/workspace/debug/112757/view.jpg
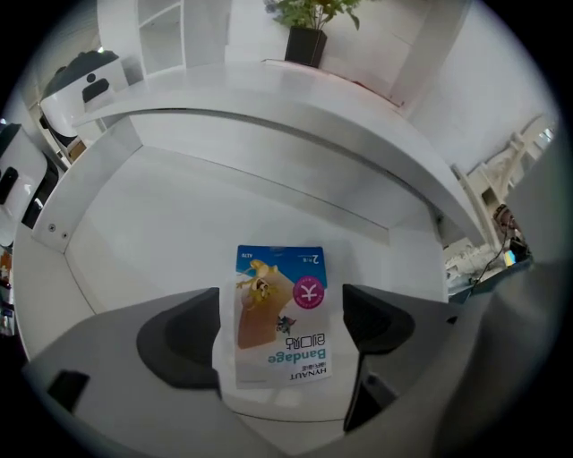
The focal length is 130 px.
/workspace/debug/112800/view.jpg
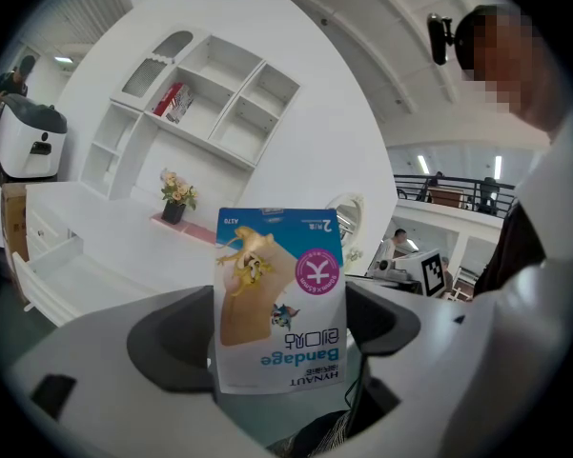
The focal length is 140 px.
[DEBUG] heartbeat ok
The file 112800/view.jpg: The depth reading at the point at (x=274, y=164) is 38.7 inches.
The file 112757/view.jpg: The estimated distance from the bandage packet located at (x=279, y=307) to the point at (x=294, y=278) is 1.2 inches.
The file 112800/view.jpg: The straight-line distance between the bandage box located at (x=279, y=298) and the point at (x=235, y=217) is 2.5 inches.
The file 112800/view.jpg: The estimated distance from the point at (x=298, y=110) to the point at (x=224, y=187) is 33.0 inches.
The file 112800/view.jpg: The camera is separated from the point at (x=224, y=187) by 35.2 inches.
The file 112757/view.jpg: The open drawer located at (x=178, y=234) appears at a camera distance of 5.5 inches.
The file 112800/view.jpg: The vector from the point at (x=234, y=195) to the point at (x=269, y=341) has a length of 38.1 inches.
